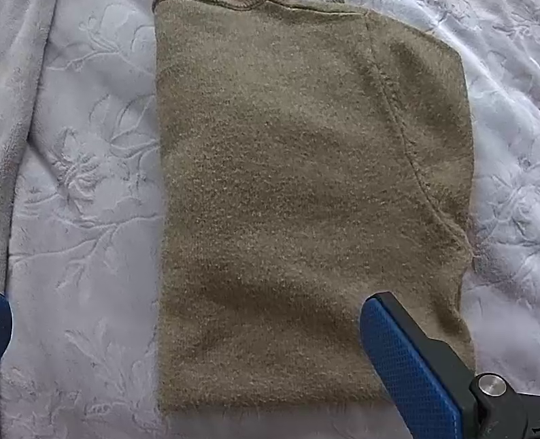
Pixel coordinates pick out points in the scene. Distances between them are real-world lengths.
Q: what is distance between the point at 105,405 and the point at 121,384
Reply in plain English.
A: ~1.8 cm
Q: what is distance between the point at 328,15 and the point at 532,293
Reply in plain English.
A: ~25.8 cm
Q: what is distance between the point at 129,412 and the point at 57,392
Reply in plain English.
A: ~4.7 cm
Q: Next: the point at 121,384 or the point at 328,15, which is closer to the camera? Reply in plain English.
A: The point at 121,384 is nearer.
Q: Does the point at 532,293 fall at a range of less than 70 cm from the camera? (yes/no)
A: Yes
